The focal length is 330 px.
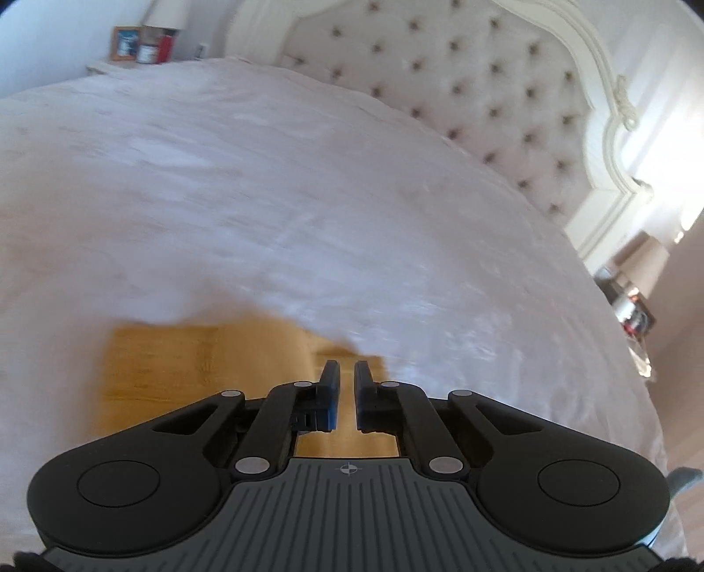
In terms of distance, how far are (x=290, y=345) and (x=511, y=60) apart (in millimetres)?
1146

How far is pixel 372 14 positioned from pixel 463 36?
0.324 meters

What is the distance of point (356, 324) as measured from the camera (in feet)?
1.201

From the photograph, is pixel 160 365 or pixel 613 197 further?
pixel 613 197

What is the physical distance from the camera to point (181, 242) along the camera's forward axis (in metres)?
0.321

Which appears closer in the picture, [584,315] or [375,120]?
[584,315]

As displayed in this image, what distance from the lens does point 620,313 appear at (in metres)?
1.033

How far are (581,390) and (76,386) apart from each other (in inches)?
27.70

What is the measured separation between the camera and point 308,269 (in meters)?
0.393

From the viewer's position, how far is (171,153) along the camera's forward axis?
42.4 centimetres

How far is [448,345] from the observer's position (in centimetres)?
41.4

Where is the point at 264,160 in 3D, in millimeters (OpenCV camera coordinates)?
(-152, -237, 536)

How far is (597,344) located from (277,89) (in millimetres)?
1062

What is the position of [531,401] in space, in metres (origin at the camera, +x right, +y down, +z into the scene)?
(0.263, 0.157, 0.401)

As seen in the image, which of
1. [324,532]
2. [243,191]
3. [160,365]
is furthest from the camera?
[243,191]

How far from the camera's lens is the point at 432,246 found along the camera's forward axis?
0.582m

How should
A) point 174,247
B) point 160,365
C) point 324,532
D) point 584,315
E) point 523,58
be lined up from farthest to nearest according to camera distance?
point 523,58 → point 584,315 → point 174,247 → point 160,365 → point 324,532

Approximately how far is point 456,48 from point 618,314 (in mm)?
1224

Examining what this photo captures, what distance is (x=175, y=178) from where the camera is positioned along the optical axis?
389 millimetres

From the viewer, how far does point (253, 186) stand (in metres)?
0.464

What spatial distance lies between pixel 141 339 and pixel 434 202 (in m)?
0.656

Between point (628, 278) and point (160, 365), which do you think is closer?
point (160, 365)

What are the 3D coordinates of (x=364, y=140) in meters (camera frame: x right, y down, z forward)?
(0.039, -0.389, 0.767)
